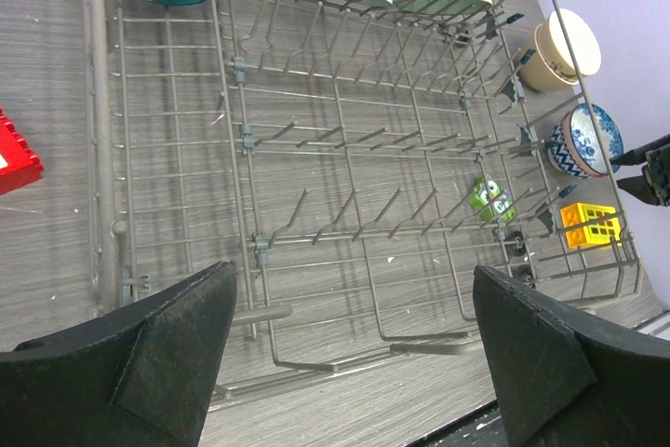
**Question:** Right or left: which way to slide the gripper toward the dish rack at pixel (303,123)?
**Answer:** Going by the photo, left.

**Question:** Please tell me the depth of the red block at pixel (2,163) as seen from the camera.
**Answer:** I'd estimate 29.5 cm.

**Question:** Give the depth of the green toy at pixel (501,196) relative to the camera.
**Answer:** The depth is 52.2 cm.

**Question:** The green toy at pixel (501,196), left or right of the fingertips, and how much?
**Answer:** Probably 18.6 cm right.

**Question:** Give the horizontal offset in the image from the fingertips to the red block at pixel (2,163).
**Answer:** 26.3 cm left, roughly.

**Question:** How much does the wrist need to advance for the fingertips to be even with the dish rack at pixel (303,123)?
**Answer:** 30.6 cm ahead.

